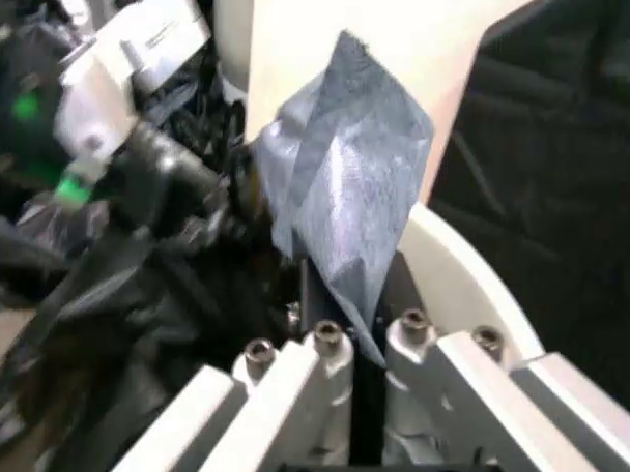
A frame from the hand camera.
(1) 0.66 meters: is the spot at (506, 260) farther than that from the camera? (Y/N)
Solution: N
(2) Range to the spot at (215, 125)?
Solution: 92.8 centimeters
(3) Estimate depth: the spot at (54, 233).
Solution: 51.9 centimeters
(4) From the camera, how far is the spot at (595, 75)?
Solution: 28.7 centimeters
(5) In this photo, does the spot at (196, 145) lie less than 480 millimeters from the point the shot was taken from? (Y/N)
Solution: N
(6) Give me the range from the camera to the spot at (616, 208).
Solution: 31.5 centimeters
